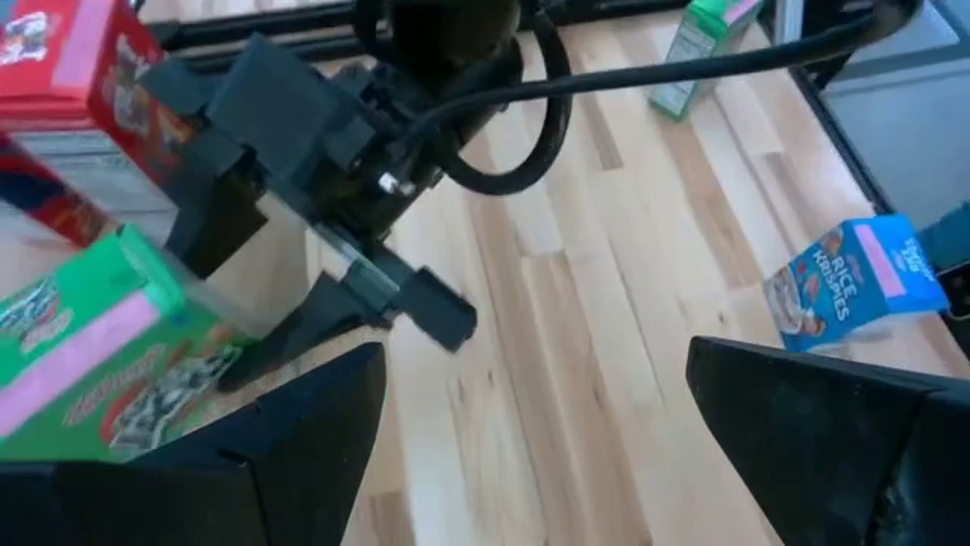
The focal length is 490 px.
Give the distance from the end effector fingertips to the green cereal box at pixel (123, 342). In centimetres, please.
About 12.6 cm.

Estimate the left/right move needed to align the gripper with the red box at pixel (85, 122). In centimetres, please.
Left 17.8 cm.

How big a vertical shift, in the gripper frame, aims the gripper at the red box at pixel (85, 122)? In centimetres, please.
Up 4.7 cm.

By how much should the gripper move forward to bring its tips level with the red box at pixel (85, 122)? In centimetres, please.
About 11.4 cm.

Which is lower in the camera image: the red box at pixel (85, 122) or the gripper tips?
The gripper tips.

